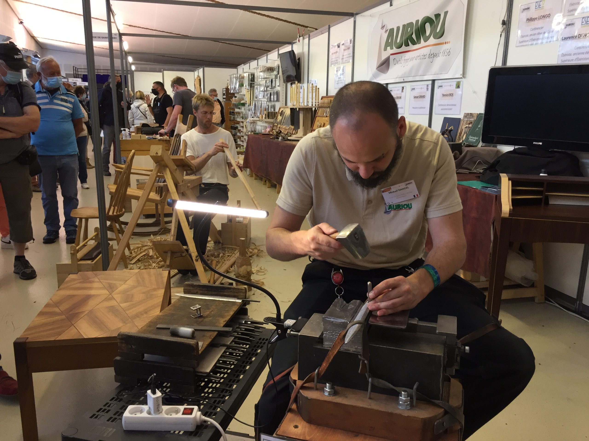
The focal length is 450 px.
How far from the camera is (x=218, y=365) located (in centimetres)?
108

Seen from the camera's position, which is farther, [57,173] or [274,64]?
[274,64]

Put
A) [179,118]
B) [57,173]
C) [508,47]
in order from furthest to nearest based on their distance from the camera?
[179,118]
[57,173]
[508,47]

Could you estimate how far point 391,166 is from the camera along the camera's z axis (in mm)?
1517

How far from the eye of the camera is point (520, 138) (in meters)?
3.04

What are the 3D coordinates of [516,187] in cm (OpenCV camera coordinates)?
(123, -18, 249)

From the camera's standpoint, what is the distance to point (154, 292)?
192 cm

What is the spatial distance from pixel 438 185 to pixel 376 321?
77cm

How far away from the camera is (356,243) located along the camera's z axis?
1040mm

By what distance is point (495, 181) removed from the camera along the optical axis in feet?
9.58

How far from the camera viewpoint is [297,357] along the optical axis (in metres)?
1.14

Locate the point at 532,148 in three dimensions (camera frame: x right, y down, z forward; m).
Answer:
(1.56, -0.47, 2.95)

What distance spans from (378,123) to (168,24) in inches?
369

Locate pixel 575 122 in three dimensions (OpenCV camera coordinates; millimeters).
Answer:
(1697, -595, 2719)

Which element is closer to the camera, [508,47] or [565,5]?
[565,5]

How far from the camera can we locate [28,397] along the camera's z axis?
1633 mm

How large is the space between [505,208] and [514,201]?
7.9 inches

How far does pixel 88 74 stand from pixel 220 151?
1.27 m

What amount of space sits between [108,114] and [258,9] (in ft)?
11.8

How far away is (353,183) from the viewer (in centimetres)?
159

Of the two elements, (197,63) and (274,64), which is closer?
(274,64)

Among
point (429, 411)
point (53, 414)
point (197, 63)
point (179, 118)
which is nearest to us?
point (429, 411)

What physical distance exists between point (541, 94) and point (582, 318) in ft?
4.76
